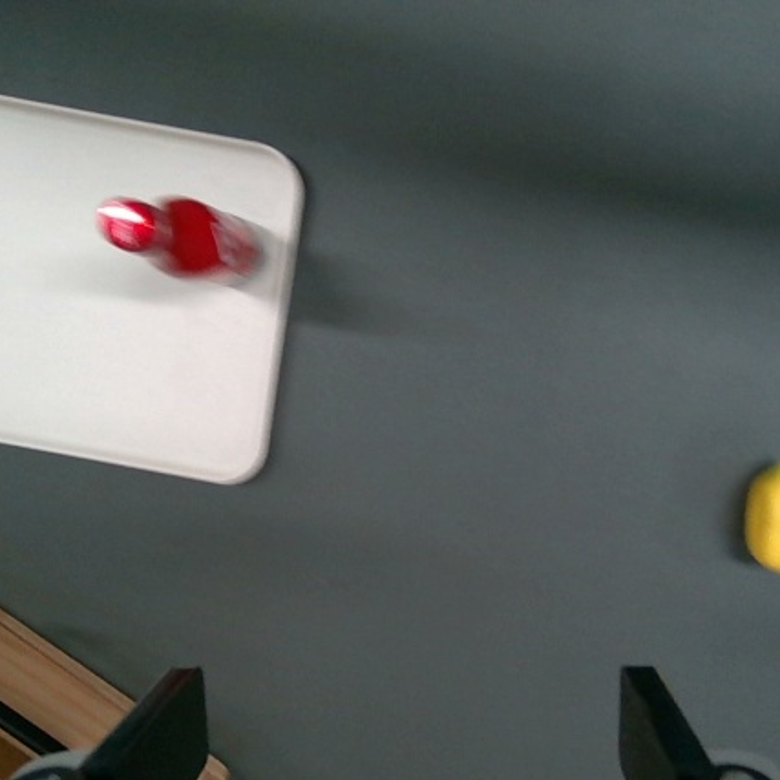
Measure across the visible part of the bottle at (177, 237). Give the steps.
Actual size ≈ 4.5 cm
Endpoints: (171, 272), (186, 199)
Size in the image = √((186 - 171)² + (272 - 199)²) = 75 px
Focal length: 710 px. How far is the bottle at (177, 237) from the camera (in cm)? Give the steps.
Depth = focal length · actual size / size in the image = 710 · 4.5 / 75 = 42.6 cm
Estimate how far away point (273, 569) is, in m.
0.590
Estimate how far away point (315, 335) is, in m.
0.558
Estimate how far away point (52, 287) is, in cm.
55.0
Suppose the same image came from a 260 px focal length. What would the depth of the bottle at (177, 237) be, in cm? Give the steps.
Depth = focal length · actual size / size in the image = 260 · 4.5 / 75 = 15.6 cm
